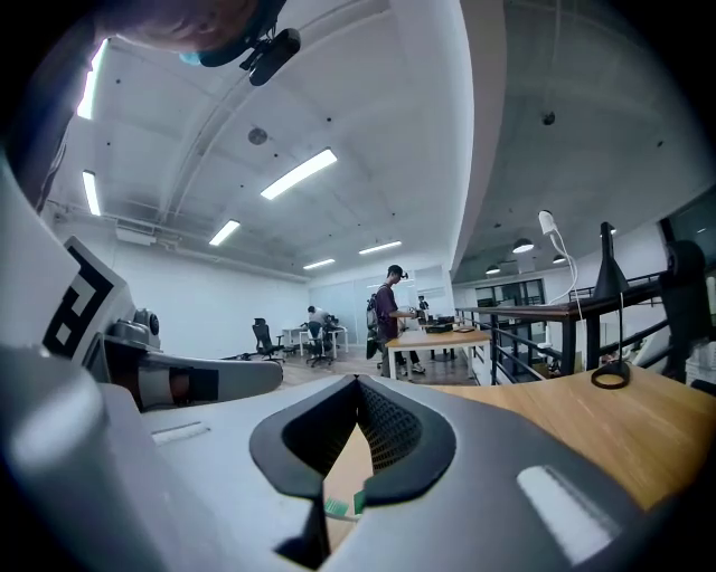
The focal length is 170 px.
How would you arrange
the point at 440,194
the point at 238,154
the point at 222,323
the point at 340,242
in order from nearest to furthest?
1. the point at 238,154
2. the point at 440,194
3. the point at 222,323
4. the point at 340,242

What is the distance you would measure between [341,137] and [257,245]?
13.121 ft

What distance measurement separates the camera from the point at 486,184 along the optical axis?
1219 mm

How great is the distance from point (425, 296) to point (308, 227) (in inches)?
151.76

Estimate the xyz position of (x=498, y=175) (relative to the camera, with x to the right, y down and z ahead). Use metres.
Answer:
(2.538, -2.043, 2.206)

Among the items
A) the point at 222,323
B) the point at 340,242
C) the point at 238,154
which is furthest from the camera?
the point at 340,242

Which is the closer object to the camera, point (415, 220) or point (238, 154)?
point (238, 154)

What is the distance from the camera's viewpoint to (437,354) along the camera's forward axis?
319.6 cm

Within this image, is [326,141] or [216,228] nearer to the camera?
[326,141]

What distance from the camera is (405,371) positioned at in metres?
2.48

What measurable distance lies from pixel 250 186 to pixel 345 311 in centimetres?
445.8

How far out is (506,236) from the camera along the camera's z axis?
4.14 meters

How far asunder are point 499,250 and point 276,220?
662.7 centimetres

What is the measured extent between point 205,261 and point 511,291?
9259mm

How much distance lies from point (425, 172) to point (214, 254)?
5.15 m

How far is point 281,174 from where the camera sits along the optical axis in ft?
8.08

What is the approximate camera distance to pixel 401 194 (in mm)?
3349

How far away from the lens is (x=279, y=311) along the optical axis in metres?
5.35

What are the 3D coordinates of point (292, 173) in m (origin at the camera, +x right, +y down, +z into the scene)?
(-0.772, -1.342, 1.683)

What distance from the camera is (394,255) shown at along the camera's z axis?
206.74 inches

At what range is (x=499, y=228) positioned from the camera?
3823mm

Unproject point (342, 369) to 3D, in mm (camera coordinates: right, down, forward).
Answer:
(-313, 1622, 3176)

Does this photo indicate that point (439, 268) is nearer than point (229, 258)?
No
